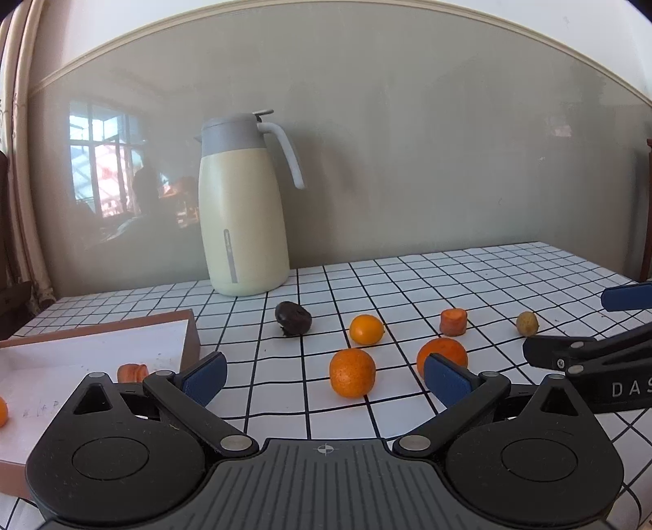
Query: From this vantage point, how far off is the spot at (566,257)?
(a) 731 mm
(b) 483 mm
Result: b
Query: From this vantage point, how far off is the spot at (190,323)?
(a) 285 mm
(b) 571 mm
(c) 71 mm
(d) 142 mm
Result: a
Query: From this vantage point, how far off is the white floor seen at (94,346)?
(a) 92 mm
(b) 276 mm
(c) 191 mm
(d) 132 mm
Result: b
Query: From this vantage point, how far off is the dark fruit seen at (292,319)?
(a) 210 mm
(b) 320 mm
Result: b
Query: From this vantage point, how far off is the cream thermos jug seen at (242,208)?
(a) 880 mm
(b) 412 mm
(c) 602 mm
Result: b
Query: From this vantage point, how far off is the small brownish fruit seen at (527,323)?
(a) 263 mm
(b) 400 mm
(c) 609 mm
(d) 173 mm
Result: a
